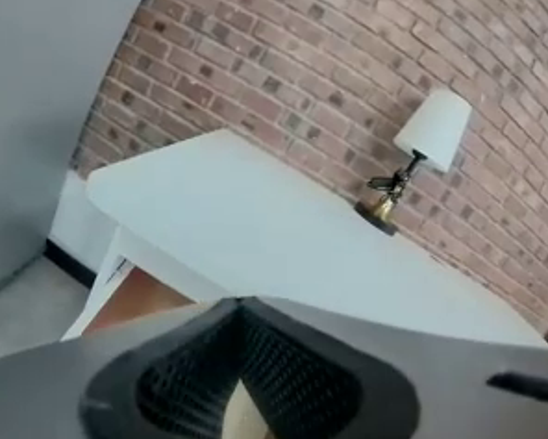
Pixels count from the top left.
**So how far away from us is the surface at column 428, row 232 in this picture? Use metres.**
I'd say 0.879 metres.

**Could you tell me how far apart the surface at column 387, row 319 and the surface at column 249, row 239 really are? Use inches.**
7.8 inches or so.

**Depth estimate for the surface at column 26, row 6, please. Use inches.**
The depth is 10.4 inches.

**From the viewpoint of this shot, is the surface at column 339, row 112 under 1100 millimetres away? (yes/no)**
yes

